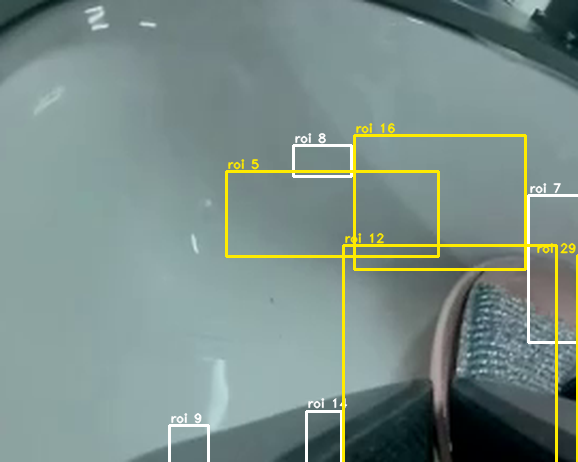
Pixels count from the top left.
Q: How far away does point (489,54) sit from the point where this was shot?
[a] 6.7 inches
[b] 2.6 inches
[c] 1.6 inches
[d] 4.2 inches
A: [d] 4.2 inches
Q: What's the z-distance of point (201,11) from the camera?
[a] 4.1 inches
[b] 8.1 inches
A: [a] 4.1 inches
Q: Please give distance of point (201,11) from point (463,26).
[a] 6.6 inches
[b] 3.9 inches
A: [b] 3.9 inches
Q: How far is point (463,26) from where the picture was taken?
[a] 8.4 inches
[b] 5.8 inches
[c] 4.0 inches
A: [c] 4.0 inches
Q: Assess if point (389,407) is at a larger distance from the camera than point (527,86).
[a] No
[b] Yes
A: [a] No
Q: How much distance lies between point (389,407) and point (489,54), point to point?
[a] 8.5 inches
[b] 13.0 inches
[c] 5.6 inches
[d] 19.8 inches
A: [c] 5.6 inches
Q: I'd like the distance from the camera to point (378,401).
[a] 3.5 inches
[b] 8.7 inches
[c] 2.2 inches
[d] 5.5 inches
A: [a] 3.5 inches
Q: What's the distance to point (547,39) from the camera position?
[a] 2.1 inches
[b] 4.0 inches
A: [b] 4.0 inches
